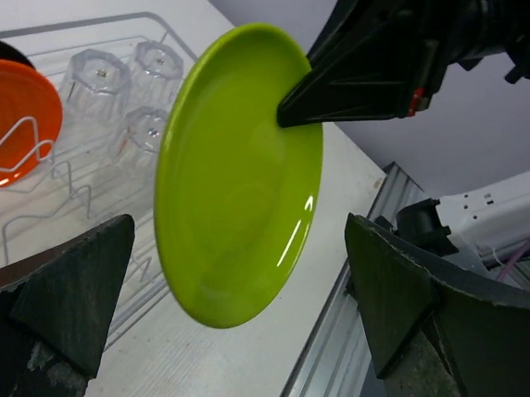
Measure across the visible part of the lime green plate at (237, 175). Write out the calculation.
Actual size ~ 13.8 cm
Edges: (216, 327), (260, 24)
Apparent size = sqrt((260 - 216)**2 + (327 - 24)**2) = 306 px
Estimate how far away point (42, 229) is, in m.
0.386
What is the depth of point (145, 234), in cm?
44.5
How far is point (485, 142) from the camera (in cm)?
72.6
